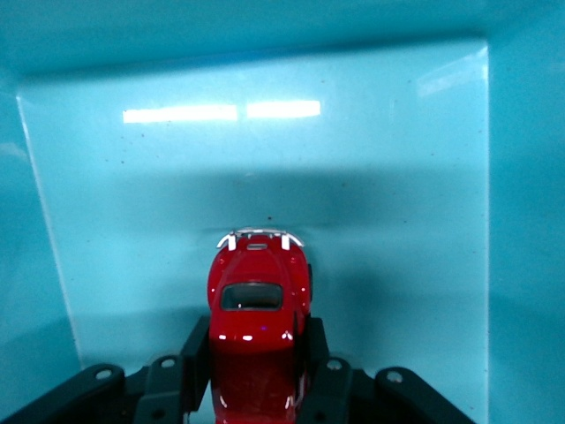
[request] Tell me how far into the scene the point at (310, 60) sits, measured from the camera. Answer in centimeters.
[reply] 15.9
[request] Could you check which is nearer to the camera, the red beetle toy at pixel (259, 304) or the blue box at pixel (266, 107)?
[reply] red beetle toy
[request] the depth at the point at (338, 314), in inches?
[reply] 7.2
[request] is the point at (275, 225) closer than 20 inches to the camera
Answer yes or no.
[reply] yes
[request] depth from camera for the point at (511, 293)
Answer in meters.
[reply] 0.163
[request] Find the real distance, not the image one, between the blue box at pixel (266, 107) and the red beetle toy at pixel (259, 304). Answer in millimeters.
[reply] 91
